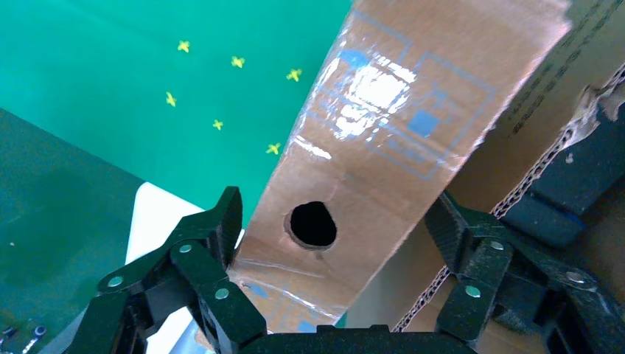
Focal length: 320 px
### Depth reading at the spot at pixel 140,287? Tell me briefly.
About 9.2cm from the camera.

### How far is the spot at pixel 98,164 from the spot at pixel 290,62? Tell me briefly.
Roughly 33.1cm.

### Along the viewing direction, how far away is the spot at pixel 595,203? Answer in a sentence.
The depth is 36.7cm.

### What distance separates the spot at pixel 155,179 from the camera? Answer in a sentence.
That's 44.3cm.

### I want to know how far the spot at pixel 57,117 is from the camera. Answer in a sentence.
The spot at pixel 57,117 sits about 43.1cm away.

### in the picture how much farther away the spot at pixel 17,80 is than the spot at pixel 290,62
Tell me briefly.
Something like 8.3cm.

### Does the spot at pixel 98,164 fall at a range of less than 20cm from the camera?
no

